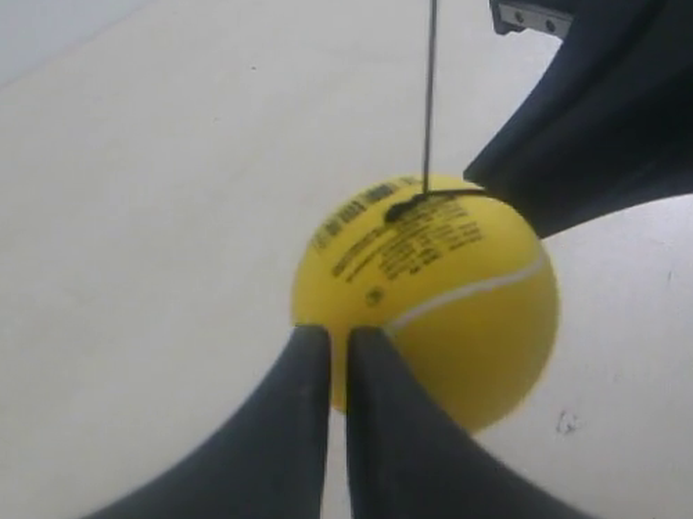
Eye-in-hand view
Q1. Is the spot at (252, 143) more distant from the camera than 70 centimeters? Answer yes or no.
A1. No

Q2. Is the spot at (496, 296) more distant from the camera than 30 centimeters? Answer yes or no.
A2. No

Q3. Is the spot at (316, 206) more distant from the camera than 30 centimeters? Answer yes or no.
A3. Yes

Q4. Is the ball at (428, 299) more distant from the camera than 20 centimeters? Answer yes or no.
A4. No

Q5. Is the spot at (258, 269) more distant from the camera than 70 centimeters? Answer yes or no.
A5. No

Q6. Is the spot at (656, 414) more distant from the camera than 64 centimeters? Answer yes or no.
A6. No

